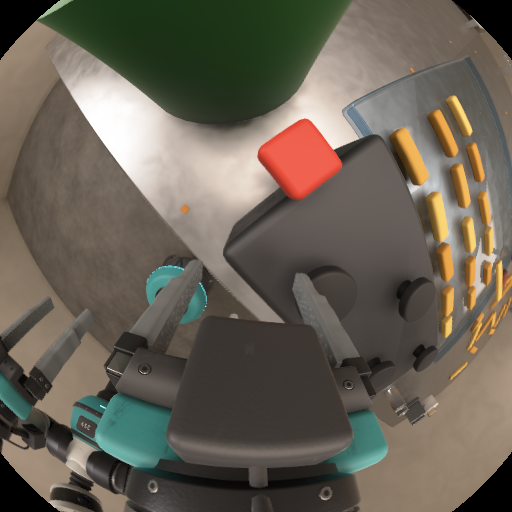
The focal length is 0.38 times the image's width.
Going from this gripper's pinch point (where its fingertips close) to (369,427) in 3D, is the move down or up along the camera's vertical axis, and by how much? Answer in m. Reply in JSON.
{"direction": "down", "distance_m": 0.033}

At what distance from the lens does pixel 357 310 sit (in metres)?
0.249

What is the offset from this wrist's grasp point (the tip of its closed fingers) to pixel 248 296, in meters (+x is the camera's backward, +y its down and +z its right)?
(-0.271, 0.076, -0.011)

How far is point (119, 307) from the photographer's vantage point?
1423 millimetres

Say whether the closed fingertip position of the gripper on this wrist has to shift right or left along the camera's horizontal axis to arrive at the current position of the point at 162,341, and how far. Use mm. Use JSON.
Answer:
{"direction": "left", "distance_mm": 39}

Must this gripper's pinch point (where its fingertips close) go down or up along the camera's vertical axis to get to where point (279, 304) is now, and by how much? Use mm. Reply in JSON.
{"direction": "down", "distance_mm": 44}

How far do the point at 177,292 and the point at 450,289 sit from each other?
810mm

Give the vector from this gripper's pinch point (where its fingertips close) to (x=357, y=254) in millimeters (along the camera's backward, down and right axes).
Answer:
(-53, -19, 133)

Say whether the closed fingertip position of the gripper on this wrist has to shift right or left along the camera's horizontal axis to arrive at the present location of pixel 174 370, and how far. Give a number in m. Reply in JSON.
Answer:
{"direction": "left", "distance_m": 0.019}

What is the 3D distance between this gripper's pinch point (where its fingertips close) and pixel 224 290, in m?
1.259

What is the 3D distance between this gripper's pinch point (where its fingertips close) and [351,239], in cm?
13.5

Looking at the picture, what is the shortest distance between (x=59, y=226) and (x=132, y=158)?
178.4cm

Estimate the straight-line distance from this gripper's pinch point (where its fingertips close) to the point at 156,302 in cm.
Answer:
8.7

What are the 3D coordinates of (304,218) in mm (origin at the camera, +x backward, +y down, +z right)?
(-204, -41, 53)

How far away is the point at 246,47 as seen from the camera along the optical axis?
102mm

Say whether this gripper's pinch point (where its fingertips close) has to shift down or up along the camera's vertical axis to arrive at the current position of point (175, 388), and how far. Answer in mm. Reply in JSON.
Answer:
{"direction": "down", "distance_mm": 21}

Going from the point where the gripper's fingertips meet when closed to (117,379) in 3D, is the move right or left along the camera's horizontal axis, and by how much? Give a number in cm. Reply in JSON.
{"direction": "left", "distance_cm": 4.5}

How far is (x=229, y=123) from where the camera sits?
1.036 ft

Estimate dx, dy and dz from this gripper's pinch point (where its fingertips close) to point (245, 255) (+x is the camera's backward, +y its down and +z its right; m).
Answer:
(-0.048, -0.018, -0.005)
